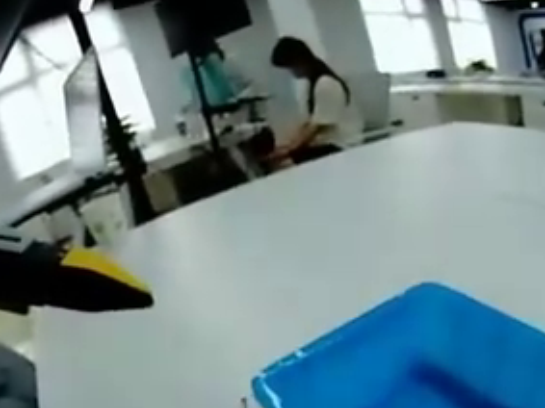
Could you estimate how far the surface at (47, 166) is from the camera, in feet? Round it. Digits only.
12
Say how far the surface at (534, 335) is from the surface at (447, 54). (Unit: feet) Round it. Digits only.
21
How far off is the surface at (453, 54) from whoever took this picture, in feet? Round it. Digits only.
18
Which lies at a shorter distance from the camera: the surface at (509, 249) or the surface at (14, 116)?
surface at (509, 249)
